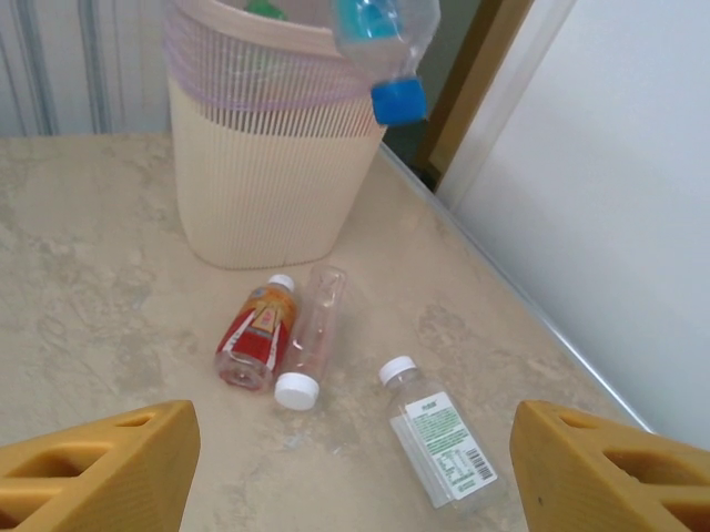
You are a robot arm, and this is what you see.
Is the straight-line separation between the blue cap at <397, 100> and the gripper's fingertips at most 10cm?
nope
Hey, can you tell me whether the red-labelled bottle at <250, 351> is closer to the camera or farther from it than the blue cap at <397, 100>?
farther
Looking from the white cap at <296, 390> in the image, is the blue cap at <397, 100> up or down?
up
Please state whether the blue cap at <397, 100> is down or up from the red-labelled bottle at <250, 351> in the image frame.
up
As the image shows it, is the red-labelled bottle at <250, 351> left or right of the blue cap at <397, 100>?
left
